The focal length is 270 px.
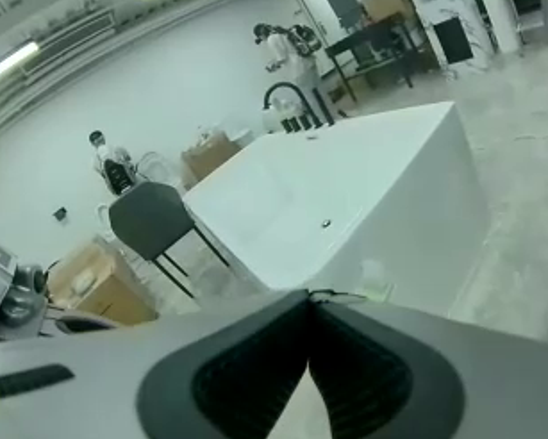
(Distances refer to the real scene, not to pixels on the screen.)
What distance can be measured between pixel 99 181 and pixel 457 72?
450.6 centimetres

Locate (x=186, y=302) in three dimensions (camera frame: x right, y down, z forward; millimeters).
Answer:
(-591, 571, 1838)

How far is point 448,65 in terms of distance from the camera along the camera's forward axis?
1.912 m

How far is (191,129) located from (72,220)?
2.140 metres

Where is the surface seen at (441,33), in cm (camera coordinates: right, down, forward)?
(148.7, -161.2, 173.0)

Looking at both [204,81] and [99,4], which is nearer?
[99,4]

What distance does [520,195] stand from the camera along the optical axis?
846 millimetres

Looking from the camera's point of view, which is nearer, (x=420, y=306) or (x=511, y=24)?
(x=420, y=306)

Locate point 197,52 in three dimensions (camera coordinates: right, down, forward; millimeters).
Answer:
(-1237, -2461, 3535)

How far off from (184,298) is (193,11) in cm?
396.9

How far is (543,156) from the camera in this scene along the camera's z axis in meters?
0.856

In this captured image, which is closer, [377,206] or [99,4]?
[377,206]

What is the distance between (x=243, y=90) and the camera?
3943mm

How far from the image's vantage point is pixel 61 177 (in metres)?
3.237

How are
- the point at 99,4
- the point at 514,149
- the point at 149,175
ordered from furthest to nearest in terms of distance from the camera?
the point at 149,175, the point at 99,4, the point at 514,149

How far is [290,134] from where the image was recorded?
1457 millimetres

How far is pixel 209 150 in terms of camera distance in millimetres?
3404

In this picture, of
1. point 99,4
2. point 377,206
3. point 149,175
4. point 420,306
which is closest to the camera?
point 377,206

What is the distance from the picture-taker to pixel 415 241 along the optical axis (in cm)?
62.4

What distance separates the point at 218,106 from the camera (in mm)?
3859

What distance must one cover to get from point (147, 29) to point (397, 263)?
4.154m

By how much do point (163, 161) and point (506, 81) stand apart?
13.394ft

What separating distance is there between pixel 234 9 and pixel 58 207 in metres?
4.012
